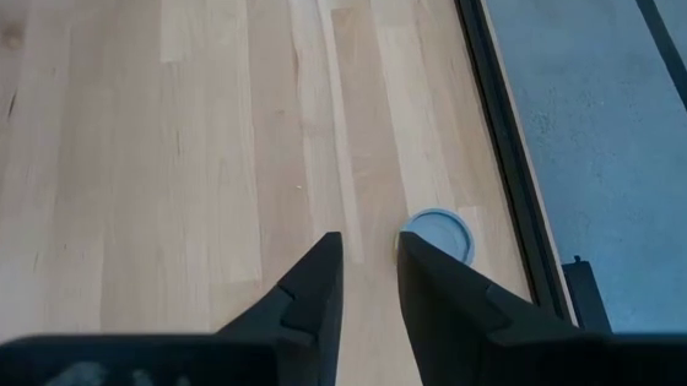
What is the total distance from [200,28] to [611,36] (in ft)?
5.66

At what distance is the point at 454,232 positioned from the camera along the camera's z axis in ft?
1.16

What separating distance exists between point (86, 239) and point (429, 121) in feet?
1.15

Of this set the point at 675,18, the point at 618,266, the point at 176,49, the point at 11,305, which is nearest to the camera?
the point at 11,305

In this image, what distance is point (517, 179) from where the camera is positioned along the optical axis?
1.300ft

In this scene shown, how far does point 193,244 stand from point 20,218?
16.2 cm

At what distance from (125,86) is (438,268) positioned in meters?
0.42

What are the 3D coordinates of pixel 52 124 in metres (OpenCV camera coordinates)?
(-0.291, -0.068, 0.380)

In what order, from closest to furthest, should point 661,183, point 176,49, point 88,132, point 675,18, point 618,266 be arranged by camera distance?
1. point 88,132
2. point 176,49
3. point 618,266
4. point 661,183
5. point 675,18

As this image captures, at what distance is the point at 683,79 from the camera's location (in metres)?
1.54

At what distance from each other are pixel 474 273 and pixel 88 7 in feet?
1.68

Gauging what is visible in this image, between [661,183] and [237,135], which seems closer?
[237,135]

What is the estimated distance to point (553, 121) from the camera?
1.42 m

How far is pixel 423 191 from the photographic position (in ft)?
1.29

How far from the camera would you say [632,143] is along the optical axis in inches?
56.13

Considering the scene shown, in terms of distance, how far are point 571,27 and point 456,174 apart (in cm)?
154.2

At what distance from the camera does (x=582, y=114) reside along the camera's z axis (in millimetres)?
1445

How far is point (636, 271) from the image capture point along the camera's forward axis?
50.16 inches

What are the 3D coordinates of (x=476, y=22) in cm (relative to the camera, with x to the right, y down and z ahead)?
(15.0, -19.3, 44.9)

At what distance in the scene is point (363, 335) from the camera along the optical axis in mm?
349

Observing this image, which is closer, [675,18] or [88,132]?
[88,132]

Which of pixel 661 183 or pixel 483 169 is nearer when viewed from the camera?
pixel 483 169

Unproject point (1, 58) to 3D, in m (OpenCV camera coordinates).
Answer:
(-0.359, -0.142, 0.396)
